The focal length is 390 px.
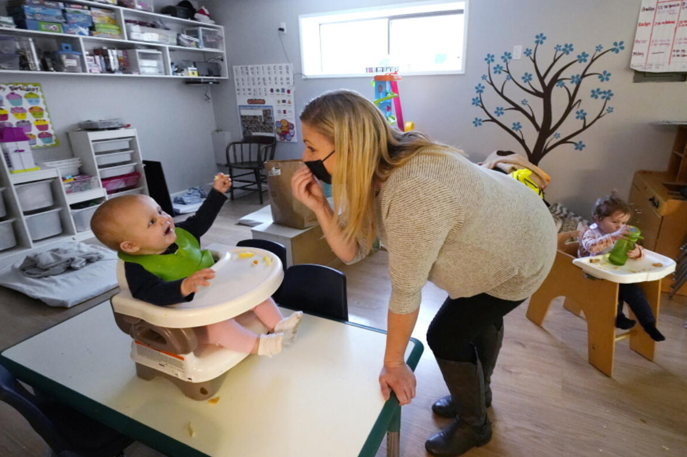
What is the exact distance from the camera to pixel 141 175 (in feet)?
13.0

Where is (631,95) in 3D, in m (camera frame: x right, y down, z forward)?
(2.22, -1.02, 3.06)

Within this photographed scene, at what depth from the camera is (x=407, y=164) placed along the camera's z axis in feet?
2.82

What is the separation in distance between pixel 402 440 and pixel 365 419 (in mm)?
779

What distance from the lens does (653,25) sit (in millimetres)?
2879

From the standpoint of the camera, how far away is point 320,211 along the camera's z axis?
1115 mm

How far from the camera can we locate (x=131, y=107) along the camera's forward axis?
412 cm

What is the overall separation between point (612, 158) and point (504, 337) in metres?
2.13

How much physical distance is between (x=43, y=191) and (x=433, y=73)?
3.49m

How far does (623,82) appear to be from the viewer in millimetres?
3063

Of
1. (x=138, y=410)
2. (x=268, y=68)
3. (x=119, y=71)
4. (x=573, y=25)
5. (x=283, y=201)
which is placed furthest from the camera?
(x=268, y=68)

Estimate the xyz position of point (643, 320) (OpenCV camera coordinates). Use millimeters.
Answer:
(1360, 419, 1795)

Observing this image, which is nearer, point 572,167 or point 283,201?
point 283,201

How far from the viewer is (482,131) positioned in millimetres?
3609

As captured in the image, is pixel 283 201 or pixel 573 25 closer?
pixel 283 201

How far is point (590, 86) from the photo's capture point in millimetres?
3164

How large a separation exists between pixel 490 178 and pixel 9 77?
393 cm

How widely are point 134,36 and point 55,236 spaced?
198 cm

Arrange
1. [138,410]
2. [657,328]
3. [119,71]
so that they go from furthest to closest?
[119,71]
[657,328]
[138,410]

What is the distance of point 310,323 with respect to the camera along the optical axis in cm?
118

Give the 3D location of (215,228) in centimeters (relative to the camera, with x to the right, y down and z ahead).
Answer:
(-123, 0, 376)

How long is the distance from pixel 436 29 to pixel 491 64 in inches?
26.4

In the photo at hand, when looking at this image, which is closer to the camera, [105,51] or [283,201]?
[283,201]
